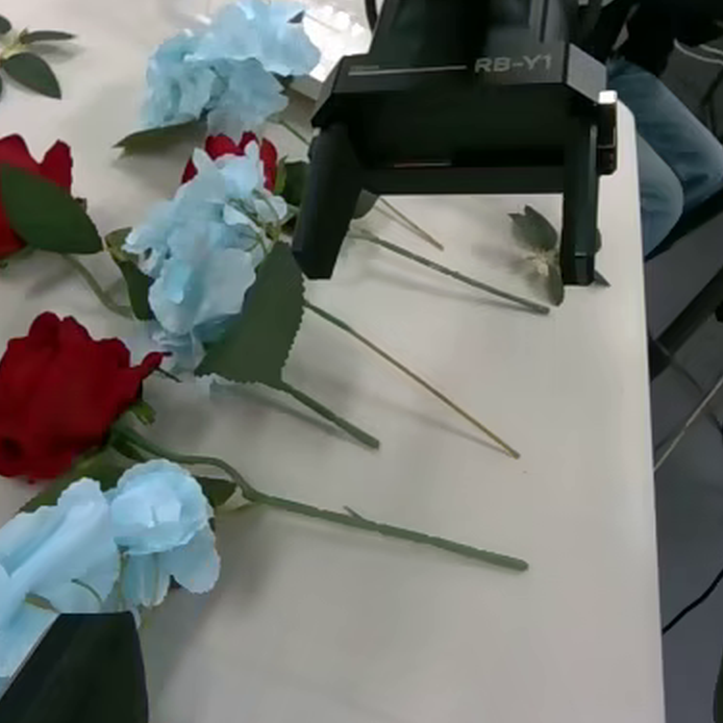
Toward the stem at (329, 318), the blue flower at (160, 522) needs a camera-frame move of 4 centimeters right, 7 centimeters up and 24 centimeters forward.
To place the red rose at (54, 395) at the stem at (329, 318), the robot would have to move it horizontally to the right in the image.
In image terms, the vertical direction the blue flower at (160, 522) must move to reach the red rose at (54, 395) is up.
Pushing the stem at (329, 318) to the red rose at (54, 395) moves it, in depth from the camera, closer
